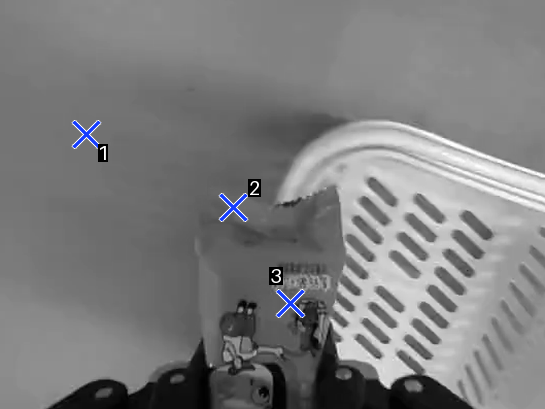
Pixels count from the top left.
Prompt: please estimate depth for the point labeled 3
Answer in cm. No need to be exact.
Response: The camera sees the point labeled 3 at a depth of 12 centimeters.

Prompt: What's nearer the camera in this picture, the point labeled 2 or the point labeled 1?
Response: In this photo, of the point labeled 2 and the point labeled 1, the one closer to the camera is the point labeled 2.

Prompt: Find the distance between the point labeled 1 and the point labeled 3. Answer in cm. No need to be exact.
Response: The distance of the point labeled 1 from the point labeled 3 is about 34 centimeters.

